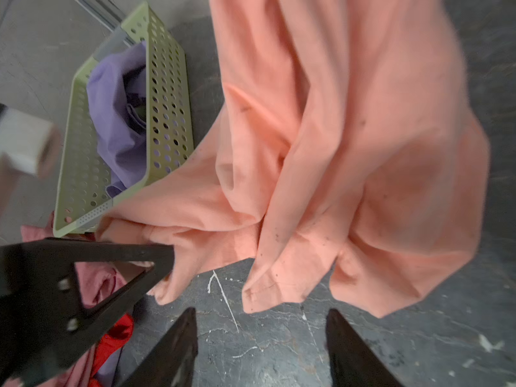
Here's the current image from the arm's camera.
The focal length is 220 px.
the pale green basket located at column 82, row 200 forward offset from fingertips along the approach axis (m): 0.243
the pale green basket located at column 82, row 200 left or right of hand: left
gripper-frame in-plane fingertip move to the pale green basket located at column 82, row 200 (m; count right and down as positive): [-0.277, 0.075]
